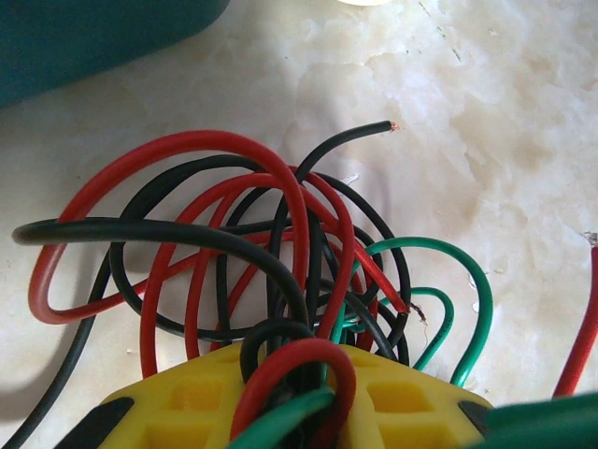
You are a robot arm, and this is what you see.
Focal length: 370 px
Prompt: how far away is the teal tray at [94, 37] from the camera in this shot
[1] 6 cm
[2] 10 cm
Response: 2

Prompt: Tell me the distance between the camera and the point at [110, 344].
[1] 15 cm
[2] 10 cm
[3] 7 cm
[4] 23 cm
Response: 2

Prompt: Tell me how far it is between the point at [202, 75] and the teal tray at [94, 37].
[1] 6 cm
[2] 3 cm
[3] 9 cm
[4] 4 cm
Response: 4

Prompt: Depth to the point at [202, 75], please.
[1] 9 cm
[2] 14 cm
[3] 21 cm
[4] 6 cm
Response: 2

Prompt: Does the gap between the lens and the point at [237, 115] exceed 20 cm?
[1] Yes
[2] No
Response: 2

